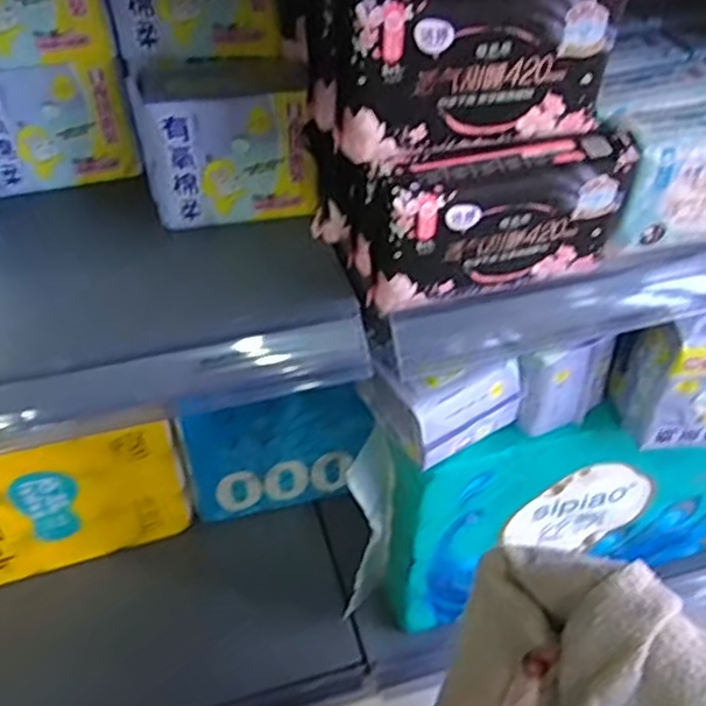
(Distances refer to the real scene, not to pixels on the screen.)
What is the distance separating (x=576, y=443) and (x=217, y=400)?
0.366 m

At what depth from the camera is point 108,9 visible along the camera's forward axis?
1.720 feet

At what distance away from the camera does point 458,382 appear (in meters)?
0.591

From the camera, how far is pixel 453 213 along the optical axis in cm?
44.5

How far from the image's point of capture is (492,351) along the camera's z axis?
1.935 feet

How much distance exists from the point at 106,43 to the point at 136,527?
0.557 m

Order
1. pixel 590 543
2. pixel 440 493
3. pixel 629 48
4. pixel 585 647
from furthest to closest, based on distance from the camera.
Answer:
pixel 590 543, pixel 440 493, pixel 629 48, pixel 585 647

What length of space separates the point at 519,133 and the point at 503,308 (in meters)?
0.136

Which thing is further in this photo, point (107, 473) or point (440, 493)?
point (107, 473)

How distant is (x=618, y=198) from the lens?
1.574ft

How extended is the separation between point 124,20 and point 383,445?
1.341 feet

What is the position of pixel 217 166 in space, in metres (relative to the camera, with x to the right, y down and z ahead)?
(-0.097, -0.134, 0.526)

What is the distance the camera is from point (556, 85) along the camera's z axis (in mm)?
444

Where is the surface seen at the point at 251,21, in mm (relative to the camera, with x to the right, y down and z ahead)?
(-74, -239, 532)

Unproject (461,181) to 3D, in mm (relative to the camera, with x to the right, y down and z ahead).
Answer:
(66, -103, 443)

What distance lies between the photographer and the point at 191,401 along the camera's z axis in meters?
0.491

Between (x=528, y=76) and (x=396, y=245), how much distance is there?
0.411 ft

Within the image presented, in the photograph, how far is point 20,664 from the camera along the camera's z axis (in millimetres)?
915

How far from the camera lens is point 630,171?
0.472 m

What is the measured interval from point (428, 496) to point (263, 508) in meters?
0.323

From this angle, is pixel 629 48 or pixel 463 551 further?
pixel 463 551

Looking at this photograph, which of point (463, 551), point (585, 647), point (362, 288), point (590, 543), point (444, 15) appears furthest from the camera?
point (590, 543)

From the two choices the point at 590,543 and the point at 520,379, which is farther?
the point at 590,543
